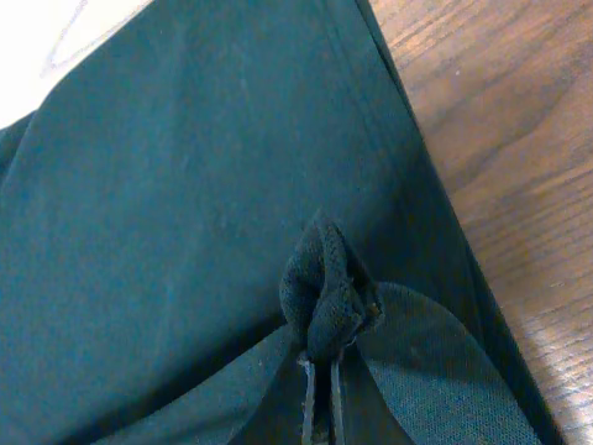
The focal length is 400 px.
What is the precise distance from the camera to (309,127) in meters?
0.190

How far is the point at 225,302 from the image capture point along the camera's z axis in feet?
0.637

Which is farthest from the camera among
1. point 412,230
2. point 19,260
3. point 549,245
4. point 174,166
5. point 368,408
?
point 19,260

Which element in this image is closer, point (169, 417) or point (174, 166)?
point (169, 417)

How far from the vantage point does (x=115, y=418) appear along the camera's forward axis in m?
0.216

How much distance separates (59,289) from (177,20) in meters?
0.172

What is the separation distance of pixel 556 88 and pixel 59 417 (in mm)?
293

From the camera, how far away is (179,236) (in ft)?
0.697

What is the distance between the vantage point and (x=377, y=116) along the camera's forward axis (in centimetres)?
17.8

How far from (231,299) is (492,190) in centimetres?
12.5

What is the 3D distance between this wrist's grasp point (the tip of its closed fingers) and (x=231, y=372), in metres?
0.098

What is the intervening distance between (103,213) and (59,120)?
0.248ft

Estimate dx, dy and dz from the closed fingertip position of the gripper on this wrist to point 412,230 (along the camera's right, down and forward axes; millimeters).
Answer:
(42, -31, 70)

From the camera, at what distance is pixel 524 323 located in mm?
140

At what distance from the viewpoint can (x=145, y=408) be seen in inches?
8.21

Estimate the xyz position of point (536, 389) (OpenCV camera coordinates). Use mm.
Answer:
(85, 59, 135)

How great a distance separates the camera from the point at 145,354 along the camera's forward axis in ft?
0.692

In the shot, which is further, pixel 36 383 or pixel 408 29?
pixel 36 383

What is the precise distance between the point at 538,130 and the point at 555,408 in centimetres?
10.1

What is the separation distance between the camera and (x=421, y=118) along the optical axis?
17.0cm

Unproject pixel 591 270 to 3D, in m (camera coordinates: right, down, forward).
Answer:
(0.103, 0.017, 0.132)

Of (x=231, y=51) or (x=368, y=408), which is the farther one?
(x=231, y=51)

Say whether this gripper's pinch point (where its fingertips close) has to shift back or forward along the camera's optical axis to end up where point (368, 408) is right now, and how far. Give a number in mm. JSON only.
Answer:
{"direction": "back", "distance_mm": 32}

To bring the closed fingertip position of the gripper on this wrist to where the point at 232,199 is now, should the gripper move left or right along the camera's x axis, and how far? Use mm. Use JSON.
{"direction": "left", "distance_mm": 38}

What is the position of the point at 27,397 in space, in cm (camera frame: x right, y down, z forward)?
(-15.6, 10.2, 24.3)

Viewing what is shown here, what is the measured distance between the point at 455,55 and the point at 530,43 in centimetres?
2.9

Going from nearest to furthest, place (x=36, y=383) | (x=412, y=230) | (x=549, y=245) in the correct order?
(x=549, y=245), (x=412, y=230), (x=36, y=383)
